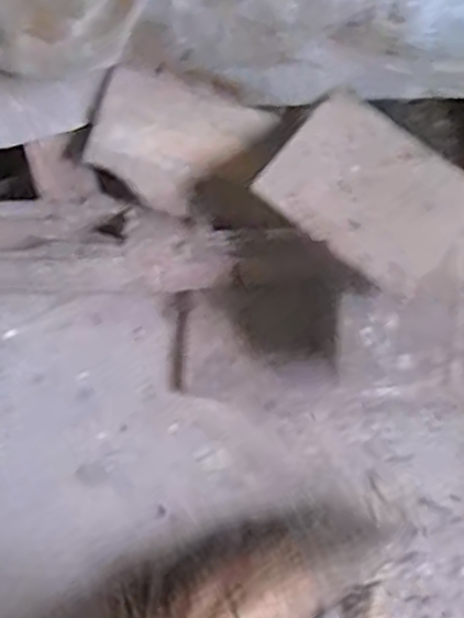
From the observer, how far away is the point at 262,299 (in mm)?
1201

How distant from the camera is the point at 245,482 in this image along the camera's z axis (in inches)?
45.60

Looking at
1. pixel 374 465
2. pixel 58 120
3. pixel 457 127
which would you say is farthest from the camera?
pixel 457 127

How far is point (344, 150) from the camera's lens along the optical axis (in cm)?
101.5

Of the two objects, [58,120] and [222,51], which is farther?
[58,120]

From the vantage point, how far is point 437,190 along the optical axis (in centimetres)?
98.4

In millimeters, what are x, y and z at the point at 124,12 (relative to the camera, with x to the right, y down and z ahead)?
(-121, -334, 830)

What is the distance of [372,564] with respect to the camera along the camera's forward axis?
111.5cm

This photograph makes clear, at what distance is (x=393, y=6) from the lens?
33.11 inches

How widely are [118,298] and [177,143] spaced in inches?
10.89

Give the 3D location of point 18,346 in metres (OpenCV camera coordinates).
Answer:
(-0.336, 0.056, 1.228)

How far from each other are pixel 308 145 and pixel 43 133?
0.371 metres

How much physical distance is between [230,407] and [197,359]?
8.9cm

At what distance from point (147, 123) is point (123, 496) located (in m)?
0.536

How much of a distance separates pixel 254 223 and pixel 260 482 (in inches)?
14.91

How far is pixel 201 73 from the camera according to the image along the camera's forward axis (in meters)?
0.990

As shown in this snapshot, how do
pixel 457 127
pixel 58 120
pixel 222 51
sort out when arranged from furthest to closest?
pixel 457 127, pixel 58 120, pixel 222 51

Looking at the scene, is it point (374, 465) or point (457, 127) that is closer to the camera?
point (374, 465)

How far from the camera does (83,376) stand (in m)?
1.214

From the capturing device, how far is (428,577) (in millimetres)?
1112

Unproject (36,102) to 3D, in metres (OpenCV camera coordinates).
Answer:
(-0.263, -0.278, 1.008)

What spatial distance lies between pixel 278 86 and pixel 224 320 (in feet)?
1.254

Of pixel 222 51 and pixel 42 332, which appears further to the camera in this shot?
pixel 42 332
